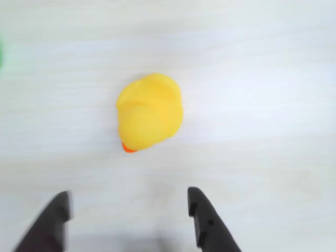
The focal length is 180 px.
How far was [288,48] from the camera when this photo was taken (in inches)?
7.39

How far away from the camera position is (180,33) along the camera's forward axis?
0.191 m

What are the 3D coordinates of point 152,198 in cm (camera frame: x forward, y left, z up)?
(18.3, 0.1, -6.1)

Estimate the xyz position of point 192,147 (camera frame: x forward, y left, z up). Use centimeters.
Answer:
(18.5, -4.0, -1.0)

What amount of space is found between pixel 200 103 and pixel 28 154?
184mm

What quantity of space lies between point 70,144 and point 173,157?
0.108 m

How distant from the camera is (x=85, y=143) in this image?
18.9 cm

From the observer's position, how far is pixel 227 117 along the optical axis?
7.34 inches

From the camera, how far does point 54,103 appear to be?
19.0 cm

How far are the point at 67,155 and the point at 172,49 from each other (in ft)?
0.510

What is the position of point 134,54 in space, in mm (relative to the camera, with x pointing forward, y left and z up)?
(191, 20, 87)

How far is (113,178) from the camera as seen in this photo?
0.187 metres

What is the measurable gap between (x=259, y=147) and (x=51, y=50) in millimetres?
235

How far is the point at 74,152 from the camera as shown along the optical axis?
0.189m

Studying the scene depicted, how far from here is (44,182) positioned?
0.186 metres

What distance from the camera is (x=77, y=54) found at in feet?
0.627

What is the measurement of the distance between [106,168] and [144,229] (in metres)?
0.072

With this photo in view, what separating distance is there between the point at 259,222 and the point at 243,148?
2.86 inches
